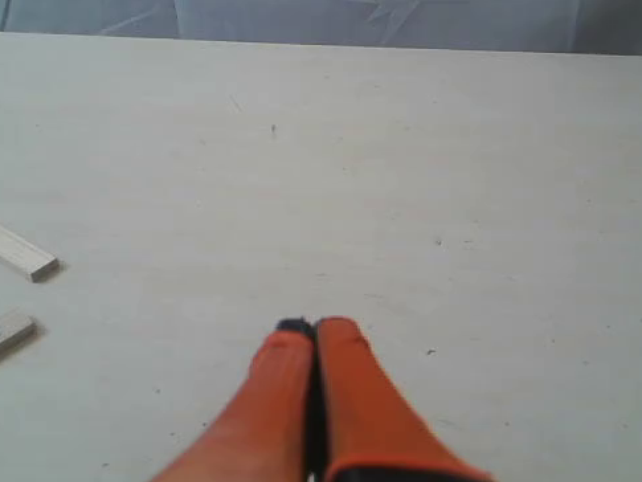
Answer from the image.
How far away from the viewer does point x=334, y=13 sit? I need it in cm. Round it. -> 77 centimeters.
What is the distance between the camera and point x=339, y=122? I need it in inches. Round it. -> 21 inches.
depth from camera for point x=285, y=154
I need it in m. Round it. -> 0.50 meters.
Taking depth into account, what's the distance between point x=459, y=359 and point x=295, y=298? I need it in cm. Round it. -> 10 centimeters.
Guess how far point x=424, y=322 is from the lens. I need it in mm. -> 366 millimeters.
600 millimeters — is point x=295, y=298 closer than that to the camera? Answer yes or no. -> Yes.
